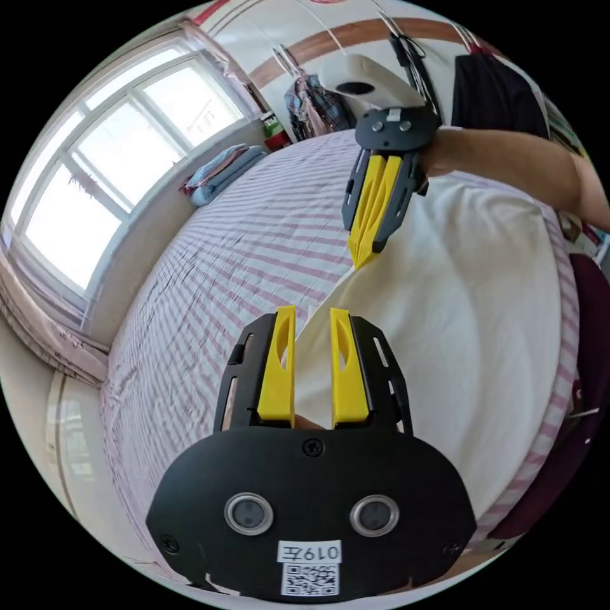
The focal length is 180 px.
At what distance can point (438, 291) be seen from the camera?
28.5cm

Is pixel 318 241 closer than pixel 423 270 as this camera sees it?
No

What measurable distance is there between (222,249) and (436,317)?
0.906m

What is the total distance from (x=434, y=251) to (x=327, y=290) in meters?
0.260

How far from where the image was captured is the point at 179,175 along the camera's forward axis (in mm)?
1664

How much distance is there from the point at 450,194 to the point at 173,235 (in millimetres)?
2847

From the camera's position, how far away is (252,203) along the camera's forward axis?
3.164 feet

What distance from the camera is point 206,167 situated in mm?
1457

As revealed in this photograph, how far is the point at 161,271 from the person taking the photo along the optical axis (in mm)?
1307

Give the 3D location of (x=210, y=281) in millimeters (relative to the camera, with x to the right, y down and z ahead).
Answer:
(-429, -130, 716)

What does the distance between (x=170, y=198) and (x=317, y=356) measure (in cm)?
288.9

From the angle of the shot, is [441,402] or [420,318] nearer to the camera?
[441,402]

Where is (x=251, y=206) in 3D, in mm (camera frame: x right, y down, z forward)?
(-333, -623, 932)

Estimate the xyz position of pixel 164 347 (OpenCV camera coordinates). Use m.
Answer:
(-0.688, 0.178, 0.682)

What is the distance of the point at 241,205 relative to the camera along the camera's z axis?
1.051 meters

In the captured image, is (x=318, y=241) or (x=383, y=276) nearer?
(x=383, y=276)

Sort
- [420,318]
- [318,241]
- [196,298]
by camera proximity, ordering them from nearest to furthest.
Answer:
[420,318], [318,241], [196,298]

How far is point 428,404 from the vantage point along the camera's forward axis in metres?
0.220

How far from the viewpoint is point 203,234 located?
44.19 inches

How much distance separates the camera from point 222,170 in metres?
1.526

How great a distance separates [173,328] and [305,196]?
0.876m

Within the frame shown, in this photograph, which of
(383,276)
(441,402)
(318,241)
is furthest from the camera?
(318,241)

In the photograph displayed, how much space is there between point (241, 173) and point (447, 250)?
2.241 meters
